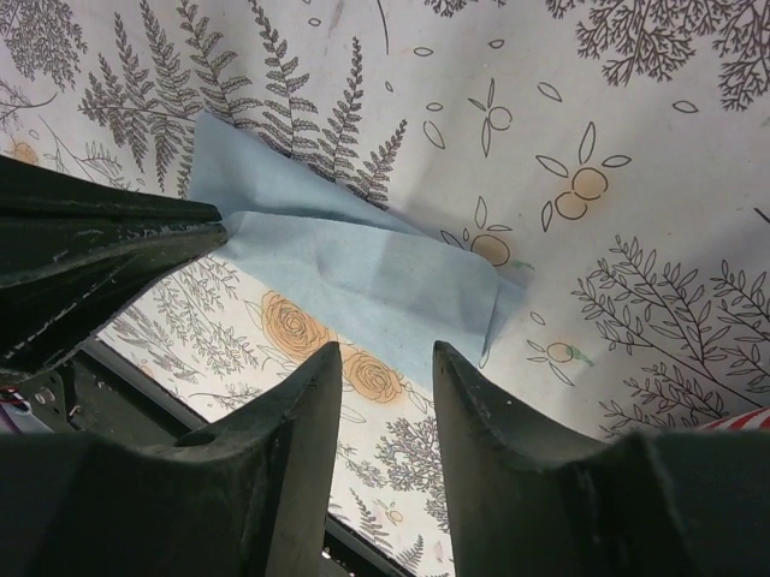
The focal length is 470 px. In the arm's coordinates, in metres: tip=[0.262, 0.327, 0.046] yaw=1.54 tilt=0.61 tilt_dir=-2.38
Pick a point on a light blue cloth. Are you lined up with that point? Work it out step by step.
Light blue cloth: pixel (394, 289)
Where the gripper would land if lowered straight down: (426, 308)
Error right in the picture ≈ -0.013 m
Error up in the picture ≈ 0.006 m
Picture right, in the arm's axes = (cos(yaw), sin(yaw)) = (cos(1.54), sin(1.54)) = (0.031, 1.000)
Picture up, in the arm's axes = (-sin(yaw), cos(yaw)) = (-1.000, 0.031)
Move = error right * picture right + error up * picture up = -0.013 * (0.031, 1.000) + 0.006 * (-1.000, 0.031) = (-0.006, -0.013) m
New position = tip + move = (0.262, 0.327) + (-0.006, -0.013) = (0.256, 0.314) m
Distance to move = sqrt((-0.006)^2 + (-0.013)^2) = 0.014 m
Lined up (within 0.02 m)? 0.014 < 0.02, so yes
